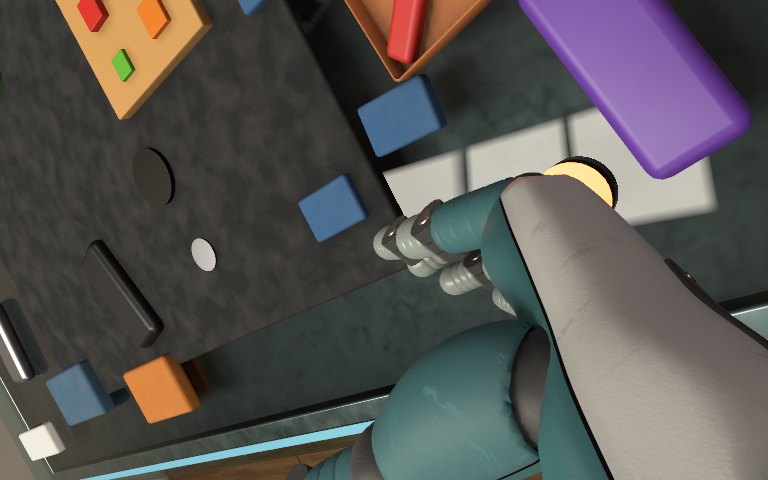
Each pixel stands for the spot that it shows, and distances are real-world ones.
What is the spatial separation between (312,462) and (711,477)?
8.459 ft

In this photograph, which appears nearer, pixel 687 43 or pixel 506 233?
pixel 506 233

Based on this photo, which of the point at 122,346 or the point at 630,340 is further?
the point at 122,346

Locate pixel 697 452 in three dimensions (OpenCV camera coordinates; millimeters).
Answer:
(39, 26, 67)

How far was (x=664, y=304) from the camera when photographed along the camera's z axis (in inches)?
3.43

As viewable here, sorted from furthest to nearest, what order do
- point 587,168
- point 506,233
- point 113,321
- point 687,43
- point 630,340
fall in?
point 113,321 > point 587,168 > point 687,43 > point 506,233 > point 630,340

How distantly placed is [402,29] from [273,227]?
13.62 inches

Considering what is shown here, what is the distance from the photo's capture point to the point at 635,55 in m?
0.447

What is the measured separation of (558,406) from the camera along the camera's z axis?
0.083 meters

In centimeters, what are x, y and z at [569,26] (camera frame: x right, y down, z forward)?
(16.0, -18.5, 46.6)

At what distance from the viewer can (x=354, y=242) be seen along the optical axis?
0.701 meters

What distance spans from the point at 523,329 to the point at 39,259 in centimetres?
135.1

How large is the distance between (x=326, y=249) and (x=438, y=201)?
1.832 ft

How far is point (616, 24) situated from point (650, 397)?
452 mm

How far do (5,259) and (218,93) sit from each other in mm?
904

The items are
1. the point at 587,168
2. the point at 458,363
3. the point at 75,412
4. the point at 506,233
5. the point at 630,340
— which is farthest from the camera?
the point at 75,412

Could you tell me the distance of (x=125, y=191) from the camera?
93.9 centimetres

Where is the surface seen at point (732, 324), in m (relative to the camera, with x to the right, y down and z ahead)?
(0.055, 0.013, 0.086)

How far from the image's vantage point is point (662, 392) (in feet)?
0.240

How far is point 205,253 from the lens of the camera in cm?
86.8

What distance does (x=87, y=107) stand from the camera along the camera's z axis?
92.2 cm

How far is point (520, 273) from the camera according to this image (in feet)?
0.368

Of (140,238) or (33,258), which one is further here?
(33,258)
